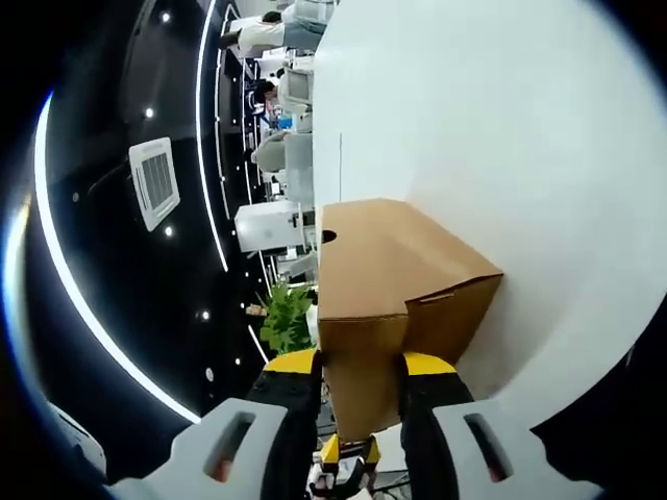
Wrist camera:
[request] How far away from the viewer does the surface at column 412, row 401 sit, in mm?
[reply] 67
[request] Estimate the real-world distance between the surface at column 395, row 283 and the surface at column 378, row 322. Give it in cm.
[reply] 2.7
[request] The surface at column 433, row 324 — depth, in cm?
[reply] 12.1
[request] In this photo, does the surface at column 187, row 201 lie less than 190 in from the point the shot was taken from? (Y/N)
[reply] Y
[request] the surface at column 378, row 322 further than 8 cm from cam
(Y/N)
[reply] Y
